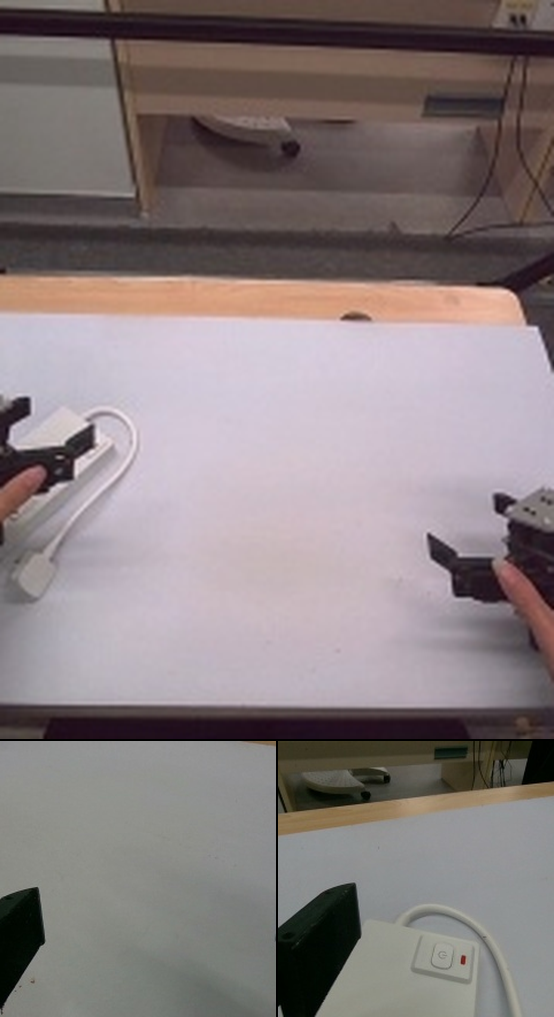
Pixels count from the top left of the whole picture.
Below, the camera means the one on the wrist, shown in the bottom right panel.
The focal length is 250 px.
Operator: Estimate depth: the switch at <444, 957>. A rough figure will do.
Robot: Approx. 16 cm
